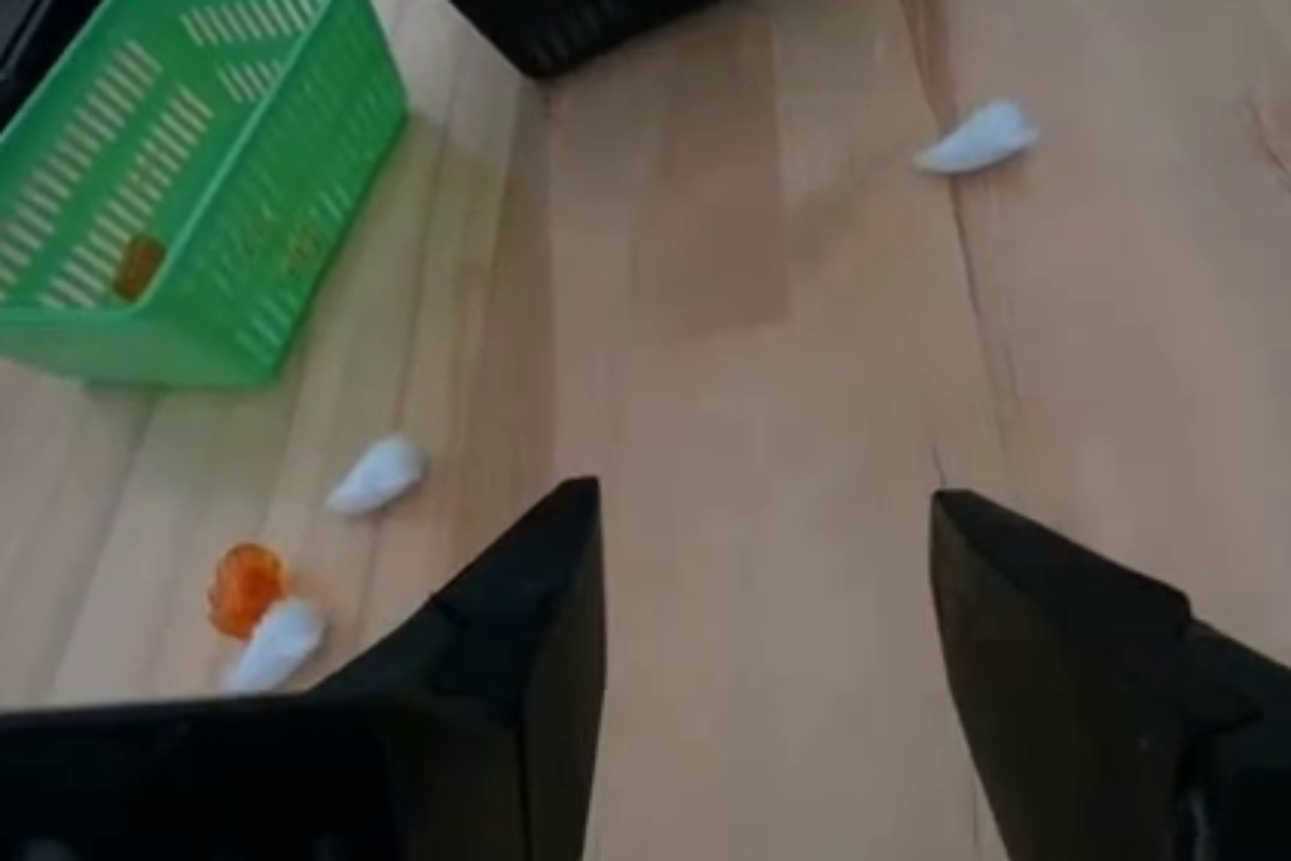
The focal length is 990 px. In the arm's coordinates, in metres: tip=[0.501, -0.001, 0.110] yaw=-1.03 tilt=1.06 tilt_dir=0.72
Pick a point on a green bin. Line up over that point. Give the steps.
Green bin: pixel (71, 270)
Spot straight below the gripper: (953, 800)
Error right in the image ~ -0.268 m
Error up in the image ~ 0.182 m
Image right, in the arm's axes = (cos(yaw), sin(yaw)) = (cos(-1.03), sin(-1.03)) = (0.515, -0.857)
Image up, in the arm's axes = (-sin(yaw), cos(yaw)) = (0.857, 0.515)
Move = error right * image right + error up * image up = -0.268 * (0.515, -0.857) + 0.182 * (0.857, 0.515) = (0.018, 0.323) m
Goal = tip + move = (0.501, -0.001) + (0.018, 0.323) = (0.519, 0.322) m
Distance to move = sqrt(0.018**2 + 0.323**2) = 0.324 m
Already lined up (within 0.02 m)? 0.324 >= 0.02, so no
